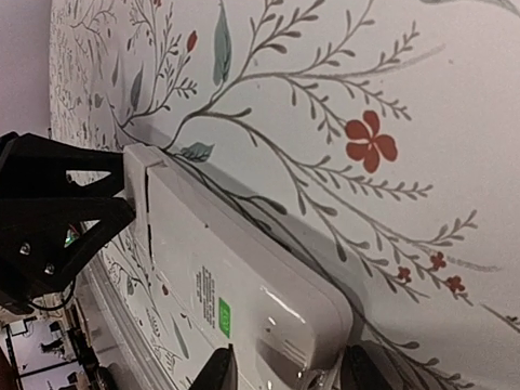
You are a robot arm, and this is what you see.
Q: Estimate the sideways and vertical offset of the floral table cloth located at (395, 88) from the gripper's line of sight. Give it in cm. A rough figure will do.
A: right: 2 centimetres; up: 7 centimetres
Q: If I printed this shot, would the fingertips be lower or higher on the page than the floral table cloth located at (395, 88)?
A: lower
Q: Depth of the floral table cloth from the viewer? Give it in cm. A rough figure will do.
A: 8 centimetres
